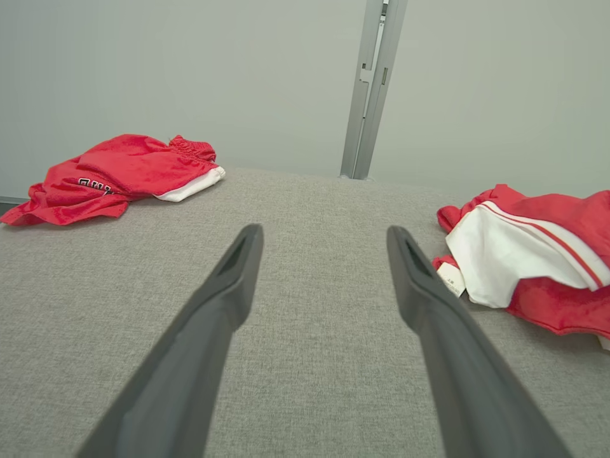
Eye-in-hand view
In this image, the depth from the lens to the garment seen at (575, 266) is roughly 8 inches.
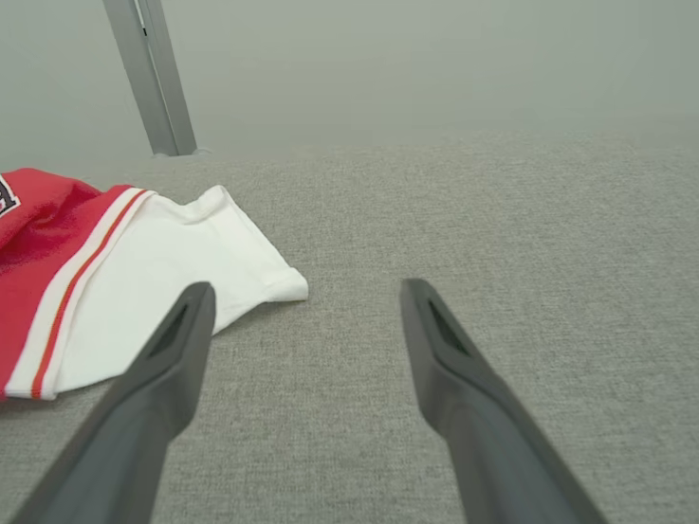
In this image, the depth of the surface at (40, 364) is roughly 7 inches.
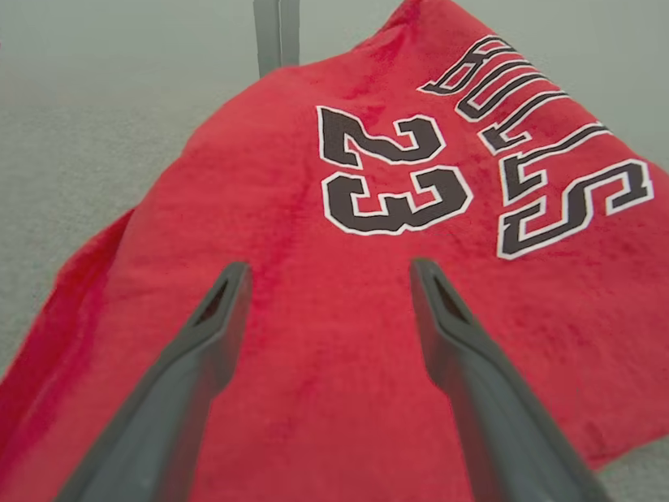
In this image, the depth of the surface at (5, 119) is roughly 11 inches.
